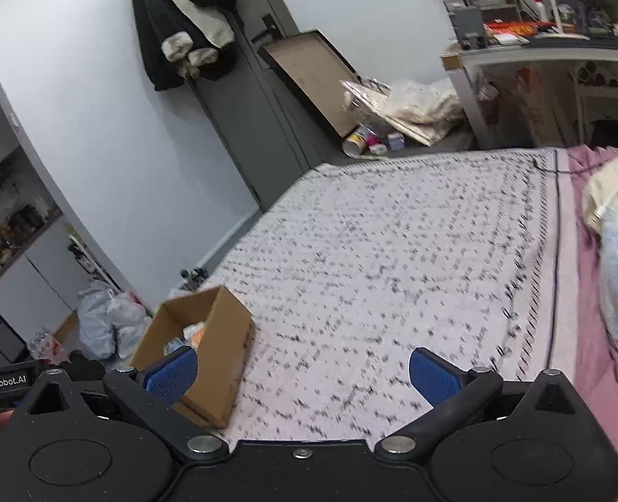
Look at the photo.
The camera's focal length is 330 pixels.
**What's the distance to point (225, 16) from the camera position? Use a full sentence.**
Measured from the camera, point (225, 16) is 1200 millimeters away.

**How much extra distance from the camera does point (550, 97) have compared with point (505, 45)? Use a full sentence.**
The depth gap between point (505, 45) and the farther point (550, 97) is 197 millimeters.

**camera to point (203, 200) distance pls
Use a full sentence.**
The distance between the lens and point (203, 200) is 1766 millimeters.

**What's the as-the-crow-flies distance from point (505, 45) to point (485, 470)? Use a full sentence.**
Between point (505, 45) and point (485, 470), the distance is 754 millimeters.

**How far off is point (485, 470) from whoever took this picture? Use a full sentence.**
Point (485, 470) sits 42 millimeters from the camera.

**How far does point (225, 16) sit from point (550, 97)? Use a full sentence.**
The distance from point (550, 97) to point (225, 16) is 1344 millimeters.

